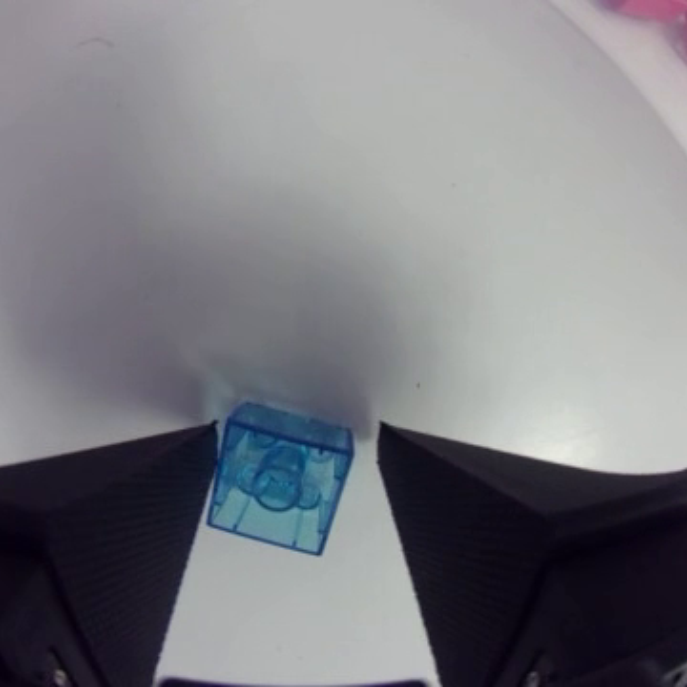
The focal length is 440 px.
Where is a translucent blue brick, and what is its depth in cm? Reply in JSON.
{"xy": [289, 451], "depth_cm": 10.3}
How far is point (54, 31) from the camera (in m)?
0.121
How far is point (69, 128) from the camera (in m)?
0.123
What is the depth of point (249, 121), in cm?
11.7
